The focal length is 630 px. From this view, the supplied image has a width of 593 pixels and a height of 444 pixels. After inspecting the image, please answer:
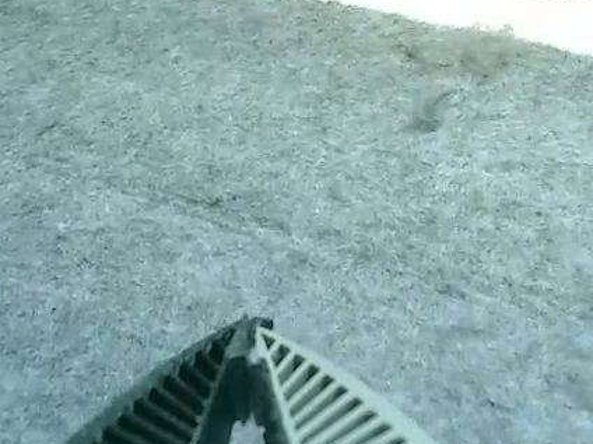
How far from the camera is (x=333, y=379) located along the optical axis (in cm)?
10.7

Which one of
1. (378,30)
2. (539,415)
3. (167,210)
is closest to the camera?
(539,415)

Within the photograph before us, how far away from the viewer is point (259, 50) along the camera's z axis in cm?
30.0

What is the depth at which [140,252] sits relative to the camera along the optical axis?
235mm

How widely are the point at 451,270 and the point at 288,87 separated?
0.114 metres

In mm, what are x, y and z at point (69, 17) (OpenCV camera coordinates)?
(-116, -105, 323)

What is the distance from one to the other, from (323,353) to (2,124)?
17.9 cm

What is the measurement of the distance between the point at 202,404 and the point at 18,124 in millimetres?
216

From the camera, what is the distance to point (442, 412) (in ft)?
0.639

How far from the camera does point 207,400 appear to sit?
0.107 meters

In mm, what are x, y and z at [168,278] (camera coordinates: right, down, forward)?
(-47, 21, 228)

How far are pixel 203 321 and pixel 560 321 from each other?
0.120 m

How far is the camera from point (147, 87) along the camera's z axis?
289 mm

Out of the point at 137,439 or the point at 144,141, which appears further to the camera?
the point at 144,141

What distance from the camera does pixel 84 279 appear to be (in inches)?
9.02

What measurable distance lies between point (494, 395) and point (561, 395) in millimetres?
20

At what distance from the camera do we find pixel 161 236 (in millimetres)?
239

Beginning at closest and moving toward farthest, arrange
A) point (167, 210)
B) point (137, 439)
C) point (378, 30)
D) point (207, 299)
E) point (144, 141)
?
point (137, 439) → point (207, 299) → point (167, 210) → point (144, 141) → point (378, 30)

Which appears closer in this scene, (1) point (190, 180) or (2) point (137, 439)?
(2) point (137, 439)

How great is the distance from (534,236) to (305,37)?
0.476ft

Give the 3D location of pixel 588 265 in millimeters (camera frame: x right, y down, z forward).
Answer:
(102, 15, 223)

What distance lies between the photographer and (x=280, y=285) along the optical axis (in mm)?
224
